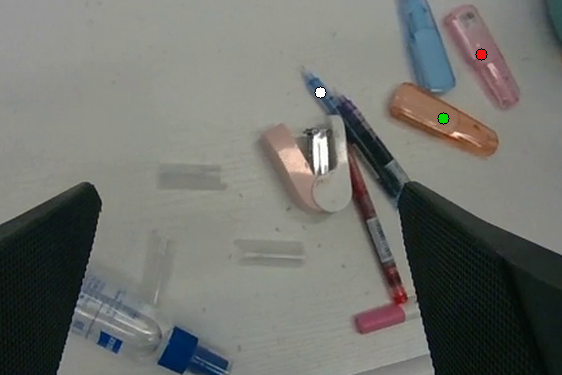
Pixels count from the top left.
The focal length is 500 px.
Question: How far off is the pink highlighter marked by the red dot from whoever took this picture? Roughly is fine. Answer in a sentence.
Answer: The depth of the pink highlighter marked by the red dot is 0.38 metres.

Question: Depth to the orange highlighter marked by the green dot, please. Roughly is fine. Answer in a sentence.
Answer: Measured from the camera, the orange highlighter marked by the green dot is 0.36 metres away.

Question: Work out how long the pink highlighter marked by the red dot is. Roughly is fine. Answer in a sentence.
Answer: The real-world length of the pink highlighter marked by the red dot comes to approximately 0.08 metres.

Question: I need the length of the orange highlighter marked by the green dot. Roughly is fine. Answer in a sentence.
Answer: In real life, the orange highlighter marked by the green dot is about 0.09 metres long.

